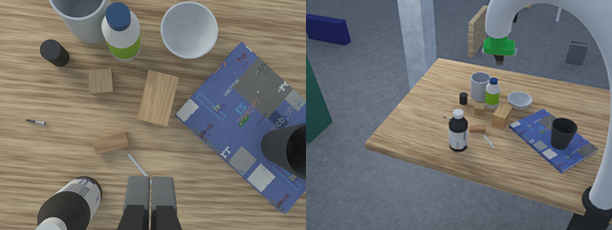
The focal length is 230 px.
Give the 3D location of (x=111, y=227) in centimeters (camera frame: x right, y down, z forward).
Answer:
(-6.8, 18.2, 37.2)

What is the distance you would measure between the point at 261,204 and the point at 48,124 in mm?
376

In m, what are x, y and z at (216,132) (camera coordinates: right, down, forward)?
(0.102, 0.028, 0.372)

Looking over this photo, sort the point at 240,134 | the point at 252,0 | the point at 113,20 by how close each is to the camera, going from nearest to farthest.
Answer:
the point at 113,20, the point at 240,134, the point at 252,0

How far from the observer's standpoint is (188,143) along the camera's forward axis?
38.3cm

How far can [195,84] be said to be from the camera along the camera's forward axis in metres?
0.388

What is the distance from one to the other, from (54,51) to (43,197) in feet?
0.749

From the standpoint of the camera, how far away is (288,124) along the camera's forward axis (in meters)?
0.378

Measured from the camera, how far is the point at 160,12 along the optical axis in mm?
391

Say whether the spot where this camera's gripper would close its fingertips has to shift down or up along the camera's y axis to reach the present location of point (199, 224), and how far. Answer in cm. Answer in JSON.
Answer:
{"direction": "down", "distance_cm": 14.5}

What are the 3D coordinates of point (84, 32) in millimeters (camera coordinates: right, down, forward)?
(-101, -121, 340)

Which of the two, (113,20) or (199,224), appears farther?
(199,224)

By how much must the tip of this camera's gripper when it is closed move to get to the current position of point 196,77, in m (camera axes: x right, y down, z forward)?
(0.075, -0.097, 0.282)

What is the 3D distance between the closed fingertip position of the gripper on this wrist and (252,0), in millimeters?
412

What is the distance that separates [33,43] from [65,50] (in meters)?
0.065

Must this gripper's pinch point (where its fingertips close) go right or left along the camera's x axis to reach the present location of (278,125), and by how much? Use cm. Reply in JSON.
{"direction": "right", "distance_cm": 20.7}

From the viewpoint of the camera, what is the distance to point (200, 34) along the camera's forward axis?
386 mm

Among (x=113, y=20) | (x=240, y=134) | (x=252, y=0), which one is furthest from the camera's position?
(x=252, y=0)

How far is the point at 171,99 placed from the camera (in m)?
0.332

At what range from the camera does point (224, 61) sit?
0.378 meters

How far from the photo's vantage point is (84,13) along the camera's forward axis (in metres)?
0.381

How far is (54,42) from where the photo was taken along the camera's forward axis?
34.1 cm

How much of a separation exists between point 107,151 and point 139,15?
0.232 m

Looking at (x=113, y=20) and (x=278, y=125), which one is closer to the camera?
(x=113, y=20)

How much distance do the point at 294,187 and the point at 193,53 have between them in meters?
0.273

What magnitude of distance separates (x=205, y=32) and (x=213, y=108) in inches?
4.99
